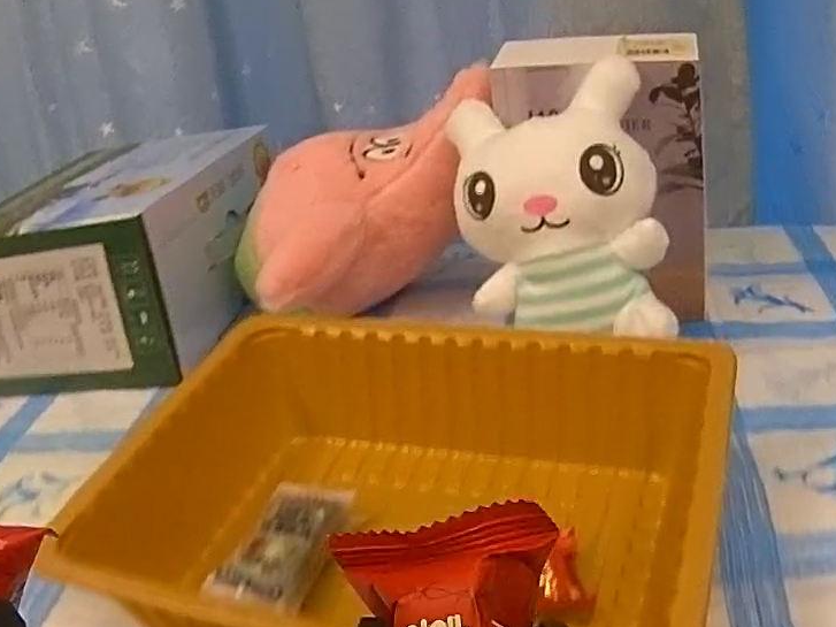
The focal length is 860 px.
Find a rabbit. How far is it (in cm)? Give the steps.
Location: (555, 197)
Edges: (460, 229), (654, 194)
Size in the image = √((654 - 460)² + (229 - 194)²) = 197 px
Actual size ≈ 11.8 cm
Depth = focal length · actual size / size in the image = 860 · 11.8 / 197 = 51.5 cm
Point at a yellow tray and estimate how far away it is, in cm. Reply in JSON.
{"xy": [428, 420], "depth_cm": 46.3}
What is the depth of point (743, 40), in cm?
65.5
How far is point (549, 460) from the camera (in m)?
0.447
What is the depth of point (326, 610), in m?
0.376
